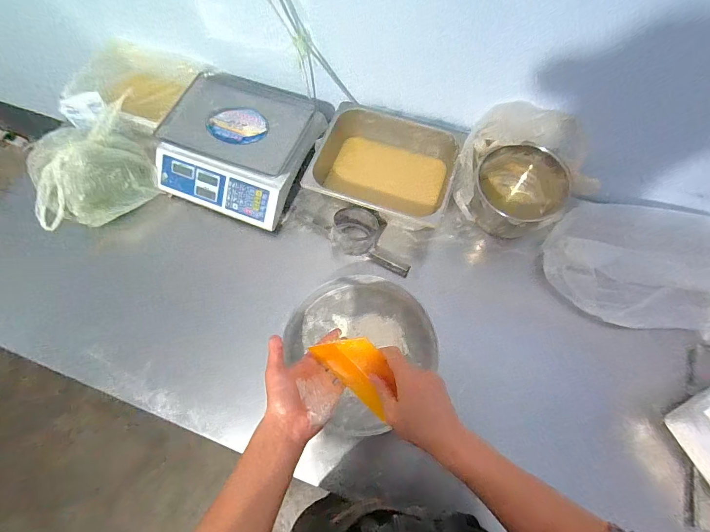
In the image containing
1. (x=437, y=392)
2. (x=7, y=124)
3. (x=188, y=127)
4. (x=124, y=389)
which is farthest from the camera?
(x=7, y=124)

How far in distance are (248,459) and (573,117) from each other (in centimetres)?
86.4

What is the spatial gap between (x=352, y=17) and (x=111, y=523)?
190.3 centimetres

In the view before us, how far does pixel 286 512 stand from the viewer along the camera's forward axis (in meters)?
0.904

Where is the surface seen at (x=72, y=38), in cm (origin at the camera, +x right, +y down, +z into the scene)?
(-137.0, -110.6, 166.6)

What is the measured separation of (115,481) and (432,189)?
1.666 meters

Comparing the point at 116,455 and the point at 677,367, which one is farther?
the point at 116,455

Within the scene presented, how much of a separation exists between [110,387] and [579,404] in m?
0.977

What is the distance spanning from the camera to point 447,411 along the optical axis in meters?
0.436

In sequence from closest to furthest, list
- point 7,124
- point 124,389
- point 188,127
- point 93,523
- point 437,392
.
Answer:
point 437,392 < point 124,389 < point 188,127 < point 93,523 < point 7,124

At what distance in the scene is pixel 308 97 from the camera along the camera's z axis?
0.878m

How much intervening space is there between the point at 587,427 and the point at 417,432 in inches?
19.81

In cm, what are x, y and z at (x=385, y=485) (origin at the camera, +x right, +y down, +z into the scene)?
(5.6, 39.4, 61.6)

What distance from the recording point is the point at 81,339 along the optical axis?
0.781m

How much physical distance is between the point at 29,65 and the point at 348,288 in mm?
2140

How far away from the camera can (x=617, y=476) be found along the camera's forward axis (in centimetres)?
67.4

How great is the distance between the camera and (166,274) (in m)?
0.860

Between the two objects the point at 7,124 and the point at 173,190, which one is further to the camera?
the point at 7,124

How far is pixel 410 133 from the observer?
0.838 m

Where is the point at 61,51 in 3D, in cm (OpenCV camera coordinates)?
(-144.8, -105.9, 169.3)

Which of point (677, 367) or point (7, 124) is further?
point (7, 124)

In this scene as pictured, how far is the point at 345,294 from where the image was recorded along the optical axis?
770 millimetres

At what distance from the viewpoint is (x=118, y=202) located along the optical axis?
79.5 cm
